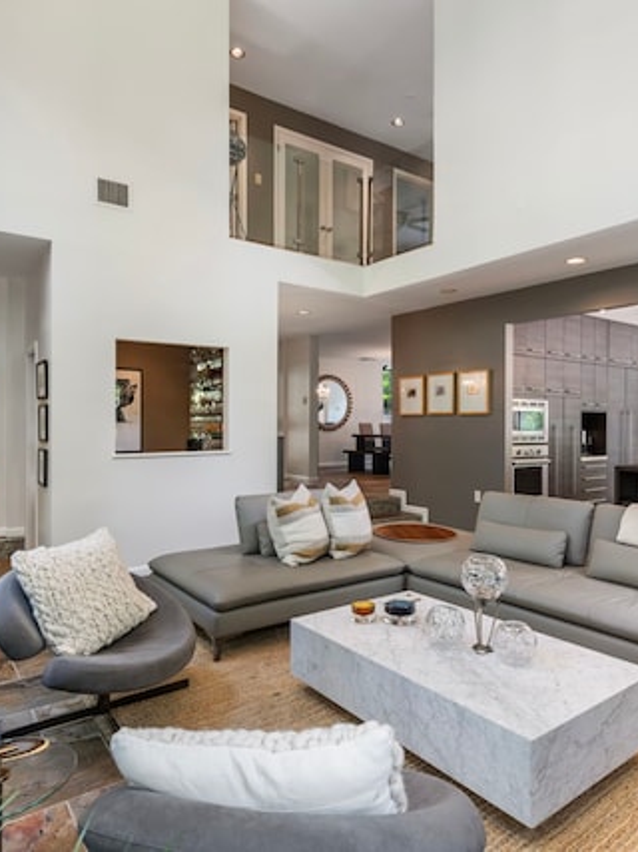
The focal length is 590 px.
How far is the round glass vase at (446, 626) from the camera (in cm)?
269.7
